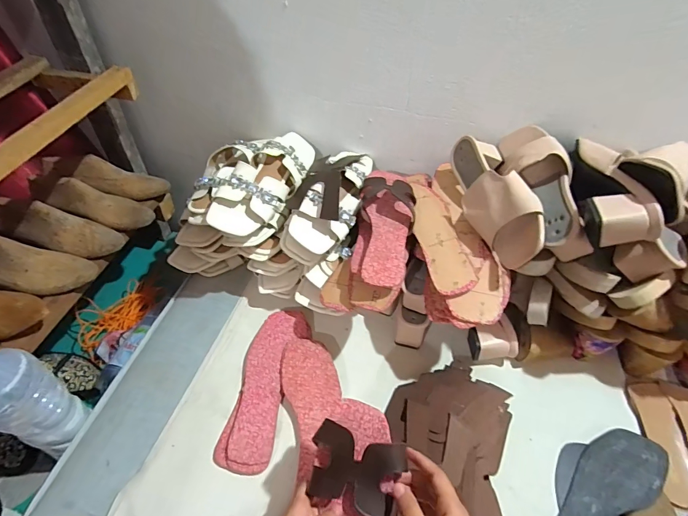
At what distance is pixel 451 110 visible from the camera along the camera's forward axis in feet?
2.110

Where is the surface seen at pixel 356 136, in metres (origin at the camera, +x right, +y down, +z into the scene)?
(0.023, -0.230, 0.720)

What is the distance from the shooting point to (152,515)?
0.478m

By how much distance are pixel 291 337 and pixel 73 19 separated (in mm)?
648

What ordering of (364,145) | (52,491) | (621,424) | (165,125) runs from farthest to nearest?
(165,125) → (364,145) → (621,424) → (52,491)

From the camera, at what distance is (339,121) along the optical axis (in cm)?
71.0

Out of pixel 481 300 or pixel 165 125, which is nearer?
pixel 481 300

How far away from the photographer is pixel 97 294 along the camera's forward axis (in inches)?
35.16

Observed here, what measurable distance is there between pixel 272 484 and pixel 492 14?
0.714m

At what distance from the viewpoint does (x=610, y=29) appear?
20.28 inches

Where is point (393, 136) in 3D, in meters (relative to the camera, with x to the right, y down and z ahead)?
(0.091, -0.223, 0.702)

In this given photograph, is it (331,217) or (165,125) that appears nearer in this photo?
(331,217)

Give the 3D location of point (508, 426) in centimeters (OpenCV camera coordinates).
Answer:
(24.1, 24.7, 56.9)

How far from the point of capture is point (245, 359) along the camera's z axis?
2.041 ft

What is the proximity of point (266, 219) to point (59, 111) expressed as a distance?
1.100 feet

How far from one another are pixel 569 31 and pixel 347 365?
0.585 metres

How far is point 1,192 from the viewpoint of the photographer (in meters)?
0.705

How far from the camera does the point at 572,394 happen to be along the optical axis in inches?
23.89

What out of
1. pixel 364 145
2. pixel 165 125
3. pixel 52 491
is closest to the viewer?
pixel 52 491

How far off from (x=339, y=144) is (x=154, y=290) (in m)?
0.518

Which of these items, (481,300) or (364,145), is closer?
(481,300)

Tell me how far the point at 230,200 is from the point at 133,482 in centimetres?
40.2

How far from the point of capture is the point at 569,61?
54.9cm
